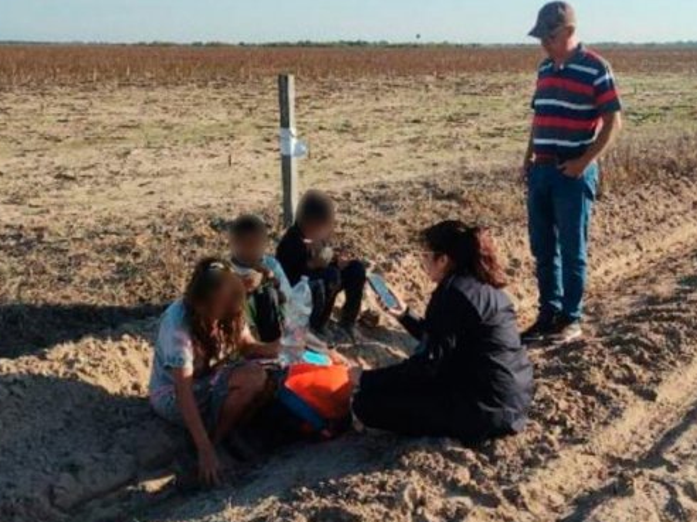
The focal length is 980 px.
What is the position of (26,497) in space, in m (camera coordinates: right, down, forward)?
(-1.43, 1.05, 4.36)

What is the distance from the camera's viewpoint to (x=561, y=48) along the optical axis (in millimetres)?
5589

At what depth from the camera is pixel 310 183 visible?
39.8 feet

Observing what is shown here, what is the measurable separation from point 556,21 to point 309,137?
38.2 ft

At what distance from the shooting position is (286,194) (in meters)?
7.52

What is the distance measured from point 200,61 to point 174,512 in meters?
48.6

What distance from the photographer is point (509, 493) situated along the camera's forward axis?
4.12 metres

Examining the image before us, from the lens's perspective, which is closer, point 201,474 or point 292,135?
point 201,474

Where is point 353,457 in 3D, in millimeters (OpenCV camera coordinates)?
(23, 922, 4579)

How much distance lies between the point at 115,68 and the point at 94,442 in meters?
37.7

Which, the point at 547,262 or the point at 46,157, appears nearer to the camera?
the point at 547,262

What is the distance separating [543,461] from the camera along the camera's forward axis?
4.41 metres

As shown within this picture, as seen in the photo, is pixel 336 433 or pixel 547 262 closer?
pixel 336 433

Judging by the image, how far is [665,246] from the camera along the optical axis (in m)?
8.90

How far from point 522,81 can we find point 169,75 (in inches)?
528

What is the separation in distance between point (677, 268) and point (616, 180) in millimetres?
2438

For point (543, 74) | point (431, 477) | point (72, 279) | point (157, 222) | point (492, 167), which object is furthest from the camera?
point (492, 167)

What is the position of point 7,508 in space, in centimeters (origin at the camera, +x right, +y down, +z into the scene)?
(-149, 108, 429)

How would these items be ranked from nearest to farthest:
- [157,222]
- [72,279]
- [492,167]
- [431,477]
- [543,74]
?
[431,477] < [543,74] < [72,279] < [157,222] < [492,167]

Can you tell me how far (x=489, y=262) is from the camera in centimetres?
446

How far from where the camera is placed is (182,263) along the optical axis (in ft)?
23.6

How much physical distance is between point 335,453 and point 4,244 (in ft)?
15.0

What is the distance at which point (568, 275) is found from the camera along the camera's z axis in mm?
6033
